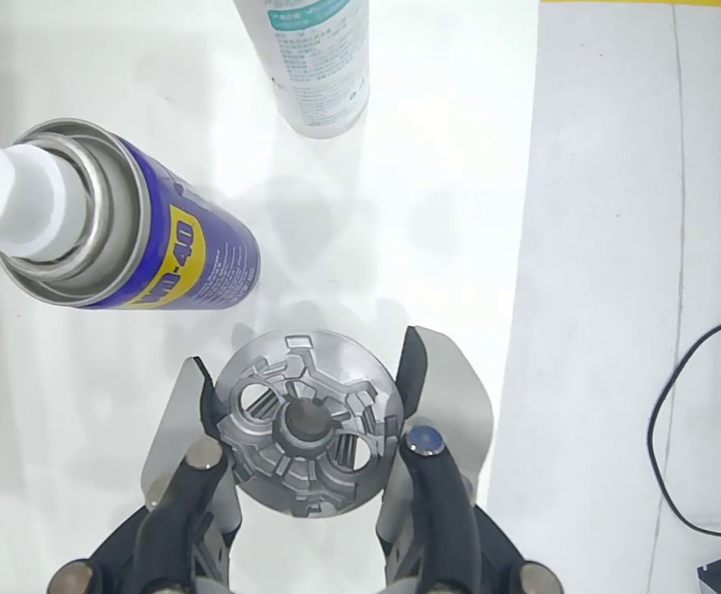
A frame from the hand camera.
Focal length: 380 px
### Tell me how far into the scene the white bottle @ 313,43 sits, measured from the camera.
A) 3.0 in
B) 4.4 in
B

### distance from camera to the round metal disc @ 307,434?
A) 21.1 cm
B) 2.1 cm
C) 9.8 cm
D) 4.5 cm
C

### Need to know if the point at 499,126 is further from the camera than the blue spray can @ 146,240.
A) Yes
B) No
A

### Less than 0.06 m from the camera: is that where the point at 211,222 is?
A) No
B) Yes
A

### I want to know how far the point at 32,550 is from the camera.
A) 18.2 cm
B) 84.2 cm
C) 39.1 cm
A

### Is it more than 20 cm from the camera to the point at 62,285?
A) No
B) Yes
A

